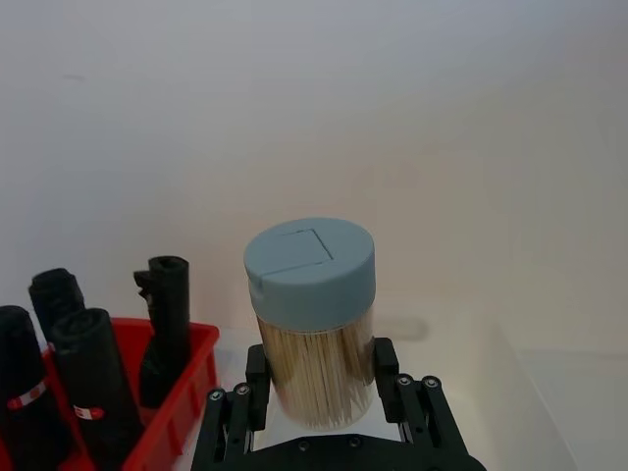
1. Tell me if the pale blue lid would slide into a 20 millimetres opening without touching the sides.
no
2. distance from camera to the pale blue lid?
approx. 124 millimetres
